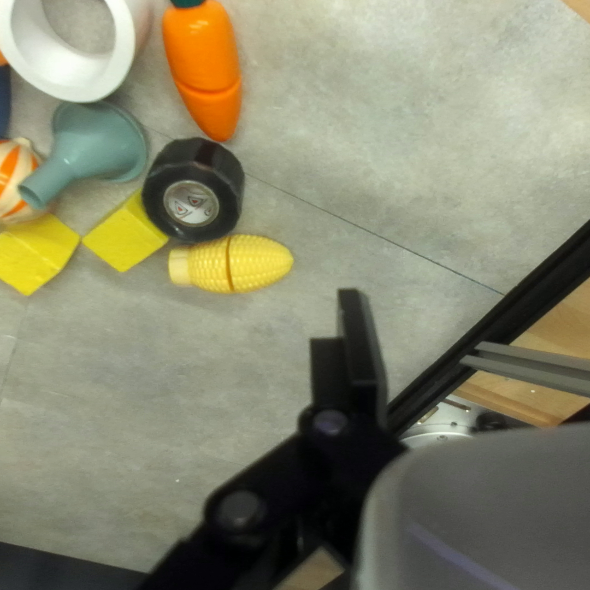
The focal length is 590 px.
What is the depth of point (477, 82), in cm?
31.2
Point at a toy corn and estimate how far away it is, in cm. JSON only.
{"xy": [233, 264], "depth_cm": 36.2}
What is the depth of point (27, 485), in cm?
62.1
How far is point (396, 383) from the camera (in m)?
0.491
